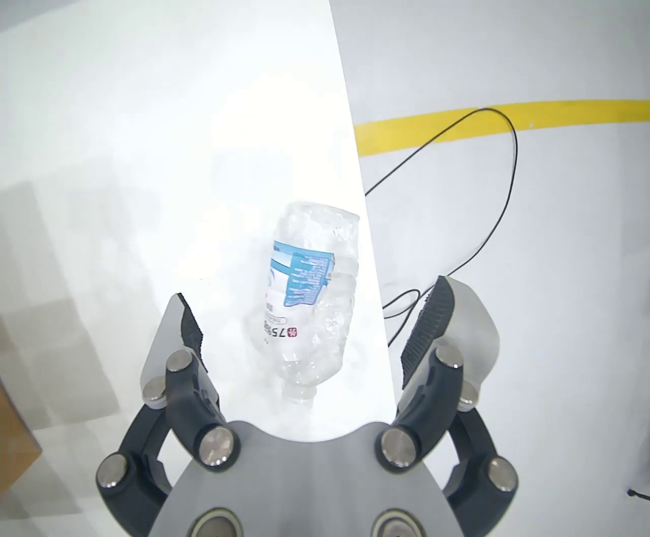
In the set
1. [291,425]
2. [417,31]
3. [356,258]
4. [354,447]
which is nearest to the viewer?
[354,447]

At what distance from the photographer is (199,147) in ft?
0.664

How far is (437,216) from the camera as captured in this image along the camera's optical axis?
838 millimetres

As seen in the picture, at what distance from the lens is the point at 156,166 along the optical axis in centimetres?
20.1

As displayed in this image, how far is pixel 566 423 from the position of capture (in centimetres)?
106.9

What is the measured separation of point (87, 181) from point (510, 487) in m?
0.308

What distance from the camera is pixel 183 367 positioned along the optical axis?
3.13 inches

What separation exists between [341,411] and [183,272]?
0.697 feet

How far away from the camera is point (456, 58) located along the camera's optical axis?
753mm

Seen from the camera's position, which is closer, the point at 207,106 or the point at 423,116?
the point at 207,106

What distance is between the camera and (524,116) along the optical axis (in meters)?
0.805

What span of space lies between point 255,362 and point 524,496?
5.505 feet

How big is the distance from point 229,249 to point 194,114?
0.382 feet

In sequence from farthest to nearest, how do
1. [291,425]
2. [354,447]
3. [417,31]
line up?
[417,31] → [291,425] → [354,447]

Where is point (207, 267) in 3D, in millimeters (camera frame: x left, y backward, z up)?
(97, -222, 5)

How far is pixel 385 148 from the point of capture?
0.781 metres

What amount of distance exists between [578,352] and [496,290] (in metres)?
0.562

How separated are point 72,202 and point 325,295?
0.225 metres

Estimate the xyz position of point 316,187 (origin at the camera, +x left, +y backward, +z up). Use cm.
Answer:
(0.1, -21.9, 7.6)

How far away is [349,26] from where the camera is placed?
700 mm

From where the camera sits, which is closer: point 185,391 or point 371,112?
point 185,391

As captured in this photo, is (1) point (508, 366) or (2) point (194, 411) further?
(1) point (508, 366)

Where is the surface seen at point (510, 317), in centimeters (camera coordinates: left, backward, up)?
(-75.5, -93.8, -16.5)
